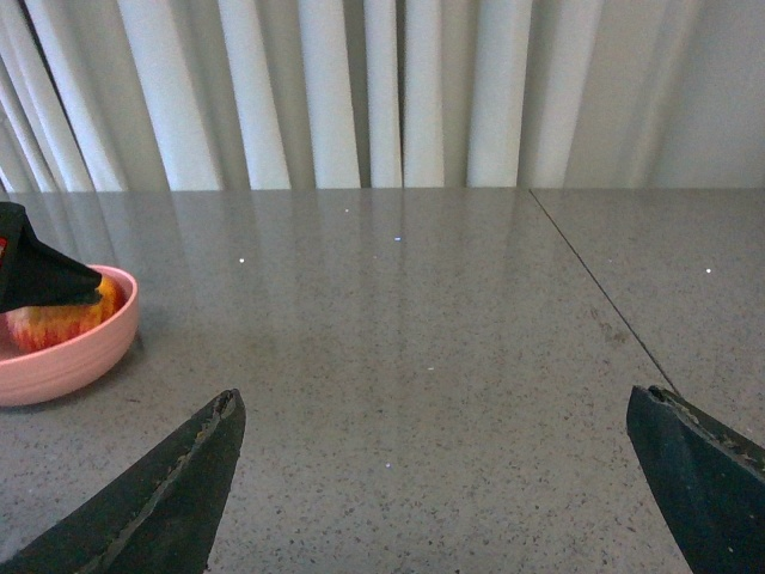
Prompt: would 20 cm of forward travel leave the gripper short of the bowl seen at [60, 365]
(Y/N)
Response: N.

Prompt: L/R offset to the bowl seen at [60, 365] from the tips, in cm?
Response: Left: 20.2 cm.

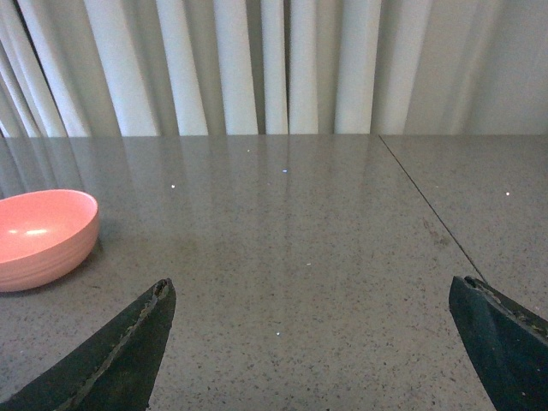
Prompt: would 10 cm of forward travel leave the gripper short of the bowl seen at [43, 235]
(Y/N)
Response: Y.

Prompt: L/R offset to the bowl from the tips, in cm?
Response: Left: 26.4 cm.

